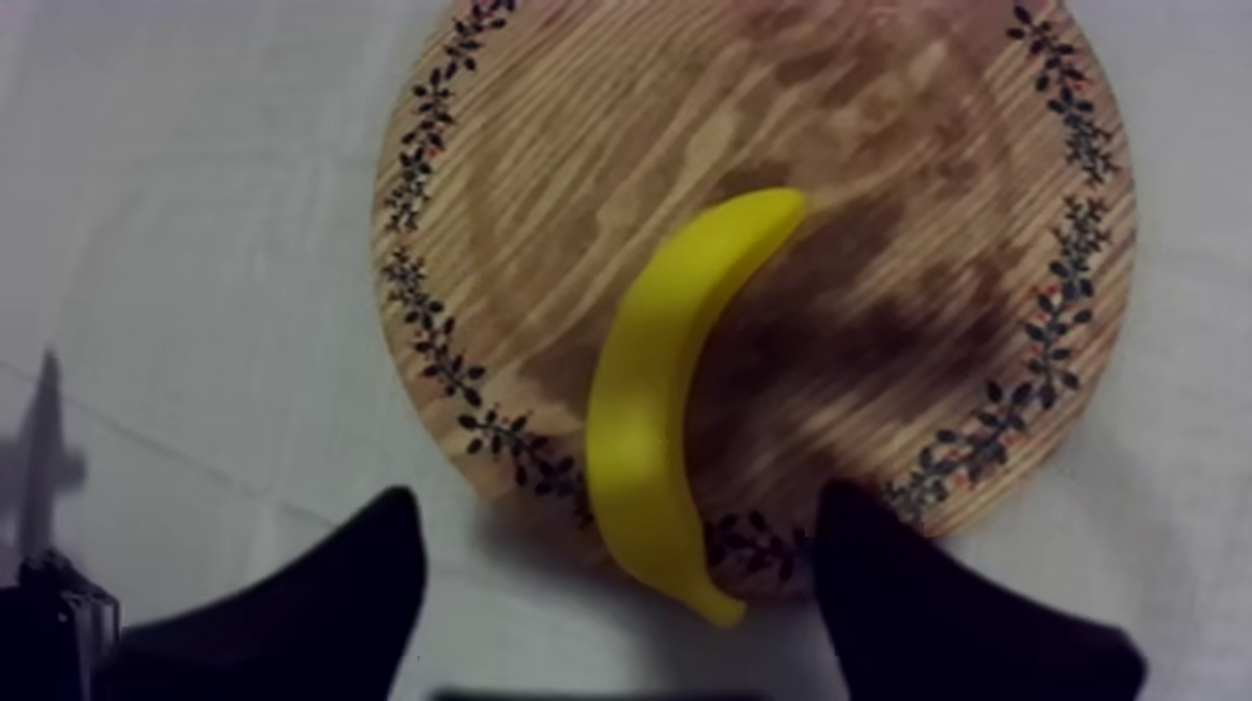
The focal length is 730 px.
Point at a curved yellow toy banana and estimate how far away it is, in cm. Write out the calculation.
Position in the image: (653, 392)
Endpoints: (653, 587), (712, 207)
Apparent size = √((712 − 653)² + (587 − 207)²) = 385 px
Physical size ≈ 12.5 cm
Depth = focal length × physical size ÷ apparent size = 730 × 12.5 ÷ 385 = 23.7 cm
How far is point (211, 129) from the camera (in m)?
0.350
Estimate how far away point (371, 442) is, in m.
0.295
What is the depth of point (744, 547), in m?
0.238
